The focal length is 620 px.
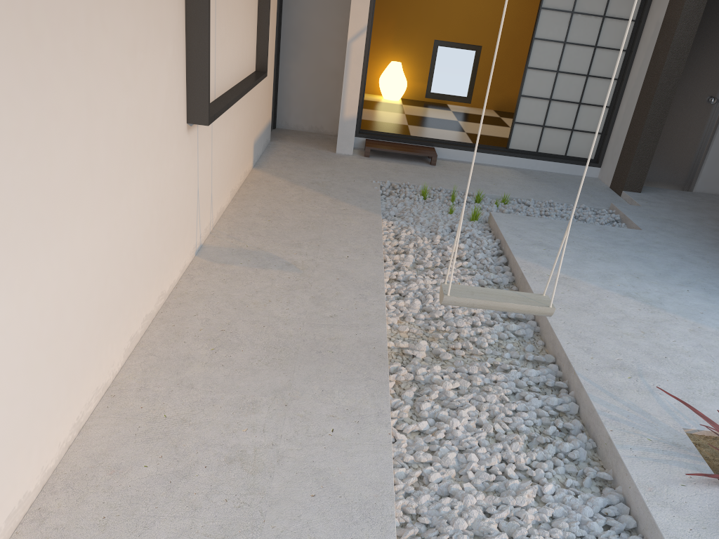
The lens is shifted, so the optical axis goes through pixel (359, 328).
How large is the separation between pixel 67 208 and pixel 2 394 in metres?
0.58

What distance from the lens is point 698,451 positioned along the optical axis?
239 centimetres

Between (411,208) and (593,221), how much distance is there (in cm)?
155

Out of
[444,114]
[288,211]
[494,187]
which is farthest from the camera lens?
[444,114]

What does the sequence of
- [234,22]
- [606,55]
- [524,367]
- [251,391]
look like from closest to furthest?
[251,391] < [524,367] < [234,22] < [606,55]

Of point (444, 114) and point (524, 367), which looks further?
point (444, 114)

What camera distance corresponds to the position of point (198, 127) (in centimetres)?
325

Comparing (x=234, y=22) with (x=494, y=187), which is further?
(x=494, y=187)

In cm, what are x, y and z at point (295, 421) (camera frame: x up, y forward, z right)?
(-35, 230, -24)

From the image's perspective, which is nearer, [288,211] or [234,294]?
[234,294]

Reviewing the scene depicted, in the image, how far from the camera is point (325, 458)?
2143 mm

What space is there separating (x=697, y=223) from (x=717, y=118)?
4.67ft

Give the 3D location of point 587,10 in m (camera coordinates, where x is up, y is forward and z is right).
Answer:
(2.97, 5.80, 2.13)

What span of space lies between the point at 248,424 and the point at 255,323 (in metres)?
0.76

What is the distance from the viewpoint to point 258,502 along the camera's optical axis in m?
1.93

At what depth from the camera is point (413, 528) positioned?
195cm

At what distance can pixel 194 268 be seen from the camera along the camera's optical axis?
336cm

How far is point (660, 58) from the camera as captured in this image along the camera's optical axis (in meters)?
5.37

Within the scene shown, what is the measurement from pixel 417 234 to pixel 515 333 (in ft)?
4.46

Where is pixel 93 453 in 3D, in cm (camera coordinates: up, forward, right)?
(-41, 203, -87)

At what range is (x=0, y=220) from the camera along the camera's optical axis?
1481mm

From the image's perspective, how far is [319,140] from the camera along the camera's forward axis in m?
6.43

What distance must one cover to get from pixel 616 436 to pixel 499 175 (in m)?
4.12
